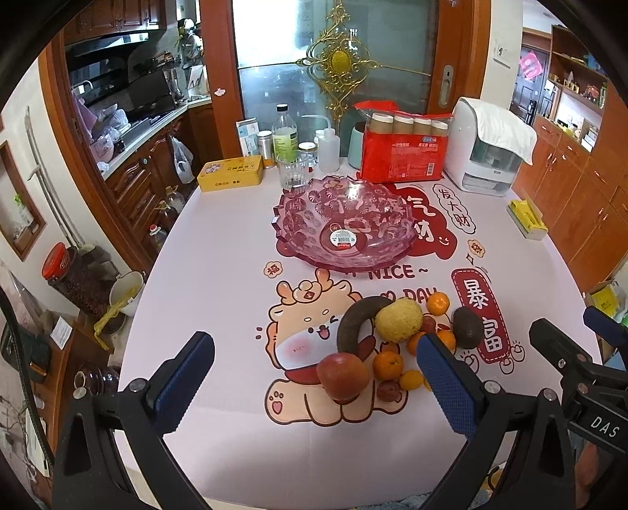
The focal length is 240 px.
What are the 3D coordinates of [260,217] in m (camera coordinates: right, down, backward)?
(-0.122, -0.113, -0.546)

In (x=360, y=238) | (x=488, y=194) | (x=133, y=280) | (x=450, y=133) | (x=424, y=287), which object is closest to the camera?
(x=424, y=287)

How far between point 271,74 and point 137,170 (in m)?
1.134

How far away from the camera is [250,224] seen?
533 millimetres

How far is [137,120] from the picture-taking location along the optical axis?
4.124ft

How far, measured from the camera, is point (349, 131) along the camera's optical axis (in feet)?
2.298

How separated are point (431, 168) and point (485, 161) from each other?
182 mm

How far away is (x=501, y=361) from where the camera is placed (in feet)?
1.020

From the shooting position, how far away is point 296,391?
31.1 centimetres

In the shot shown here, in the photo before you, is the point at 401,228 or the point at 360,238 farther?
the point at 360,238

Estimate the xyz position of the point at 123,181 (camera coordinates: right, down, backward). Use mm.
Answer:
(-1083, -488, -1008)

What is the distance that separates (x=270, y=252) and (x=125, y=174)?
1.238 m

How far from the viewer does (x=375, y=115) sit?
500 millimetres

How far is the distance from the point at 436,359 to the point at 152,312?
473 mm

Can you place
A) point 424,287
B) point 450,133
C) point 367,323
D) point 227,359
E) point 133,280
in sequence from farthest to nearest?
point 133,280 > point 450,133 > point 424,287 > point 367,323 > point 227,359

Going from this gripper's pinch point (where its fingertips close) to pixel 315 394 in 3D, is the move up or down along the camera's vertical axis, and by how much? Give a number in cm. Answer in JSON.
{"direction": "down", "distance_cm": 14.7}

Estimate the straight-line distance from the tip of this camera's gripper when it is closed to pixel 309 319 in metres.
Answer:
0.259

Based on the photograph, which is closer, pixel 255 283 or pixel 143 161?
pixel 255 283

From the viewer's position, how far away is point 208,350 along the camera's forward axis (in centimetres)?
10.2

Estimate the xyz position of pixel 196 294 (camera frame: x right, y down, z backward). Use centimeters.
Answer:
(-21.7, 5.3, -41.4)

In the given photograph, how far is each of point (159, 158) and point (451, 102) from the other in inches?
69.43

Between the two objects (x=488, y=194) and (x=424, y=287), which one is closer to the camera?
(x=424, y=287)

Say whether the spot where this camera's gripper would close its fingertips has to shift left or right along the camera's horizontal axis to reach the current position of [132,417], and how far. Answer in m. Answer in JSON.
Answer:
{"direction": "left", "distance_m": 0.055}

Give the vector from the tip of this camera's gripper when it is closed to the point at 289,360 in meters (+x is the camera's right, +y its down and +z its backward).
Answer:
(-0.035, 0.106, -0.210)

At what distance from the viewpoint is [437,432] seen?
256 millimetres

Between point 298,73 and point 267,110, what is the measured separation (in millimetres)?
158

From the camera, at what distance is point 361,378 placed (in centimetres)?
27.3
